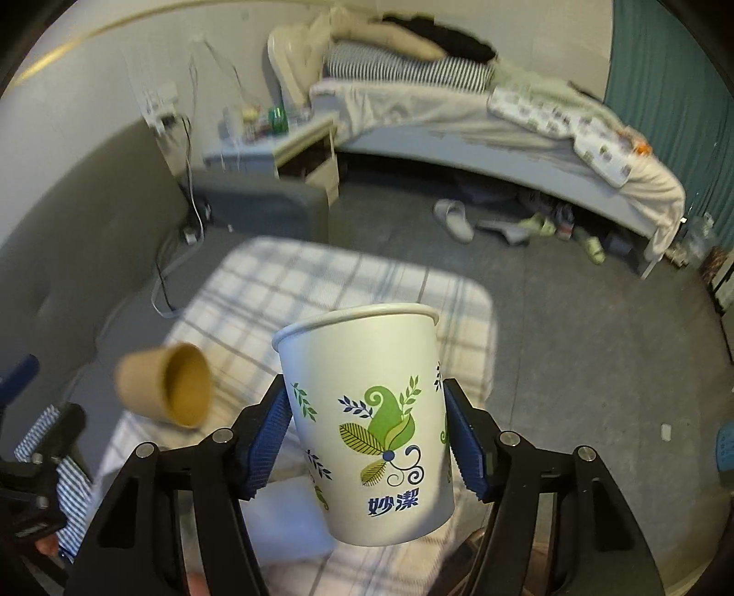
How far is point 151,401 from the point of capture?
0.195 meters

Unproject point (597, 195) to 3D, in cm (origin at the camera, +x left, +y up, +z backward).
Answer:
(-102.5, 50.3, -86.6)

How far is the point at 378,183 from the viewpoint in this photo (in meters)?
1.479

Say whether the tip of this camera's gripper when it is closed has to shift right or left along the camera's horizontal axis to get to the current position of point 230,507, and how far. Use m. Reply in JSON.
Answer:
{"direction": "left", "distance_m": 0.031}

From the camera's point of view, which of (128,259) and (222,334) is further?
(128,259)

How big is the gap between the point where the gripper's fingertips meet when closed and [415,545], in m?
0.181

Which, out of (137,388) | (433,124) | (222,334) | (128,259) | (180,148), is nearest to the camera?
(137,388)

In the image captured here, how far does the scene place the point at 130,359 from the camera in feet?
0.729

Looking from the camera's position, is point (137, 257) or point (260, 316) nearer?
point (260, 316)

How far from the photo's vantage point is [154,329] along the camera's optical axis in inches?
22.42

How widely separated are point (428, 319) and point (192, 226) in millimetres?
944

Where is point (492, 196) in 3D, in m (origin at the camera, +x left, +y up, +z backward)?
(-0.682, 0.604, -1.343)

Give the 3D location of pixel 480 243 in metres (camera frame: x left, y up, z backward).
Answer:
(-0.498, 0.283, -1.146)

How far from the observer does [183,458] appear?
2.44 inches

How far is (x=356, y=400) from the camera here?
7.9 cm

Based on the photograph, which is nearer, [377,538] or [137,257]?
[377,538]

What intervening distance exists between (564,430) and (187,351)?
953 millimetres

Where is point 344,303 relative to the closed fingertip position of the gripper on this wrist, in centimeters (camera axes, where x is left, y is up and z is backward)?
(2.7, 4.3, -21.4)

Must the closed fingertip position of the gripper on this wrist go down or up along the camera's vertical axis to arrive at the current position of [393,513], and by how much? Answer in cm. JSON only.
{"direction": "down", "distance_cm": 2.8}

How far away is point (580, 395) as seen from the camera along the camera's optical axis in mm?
710

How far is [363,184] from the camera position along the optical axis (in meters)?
1.481

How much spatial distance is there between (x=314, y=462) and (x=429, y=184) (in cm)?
160.5

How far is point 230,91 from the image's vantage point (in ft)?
2.776

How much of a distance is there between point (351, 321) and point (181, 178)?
993 millimetres

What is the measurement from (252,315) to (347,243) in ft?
2.925

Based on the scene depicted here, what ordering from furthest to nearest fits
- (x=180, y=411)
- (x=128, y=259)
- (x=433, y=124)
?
(x=433, y=124), (x=128, y=259), (x=180, y=411)

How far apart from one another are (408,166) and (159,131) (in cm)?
141.0
